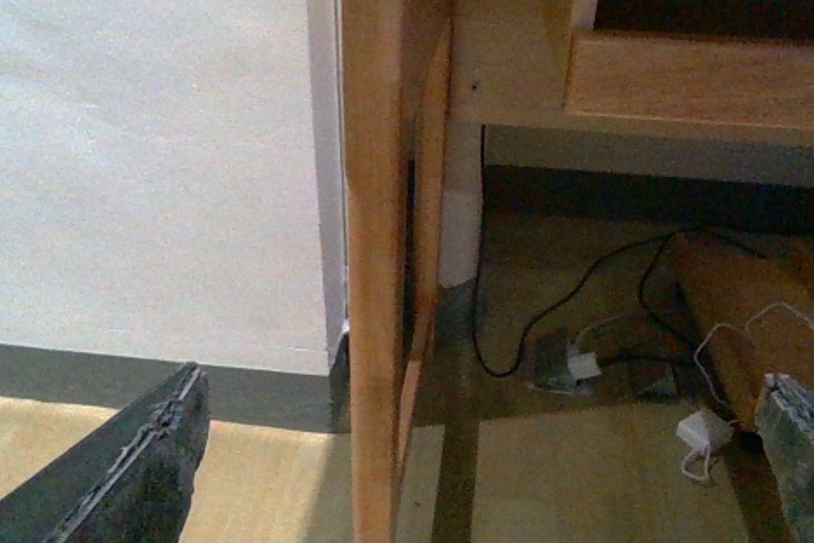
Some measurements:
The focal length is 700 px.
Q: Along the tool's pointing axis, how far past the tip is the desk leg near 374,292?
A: Approx. 357 millimetres
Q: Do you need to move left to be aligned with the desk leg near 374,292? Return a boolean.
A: True
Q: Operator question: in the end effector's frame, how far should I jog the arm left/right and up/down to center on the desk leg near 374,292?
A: Left 43 millimetres, then down 218 millimetres
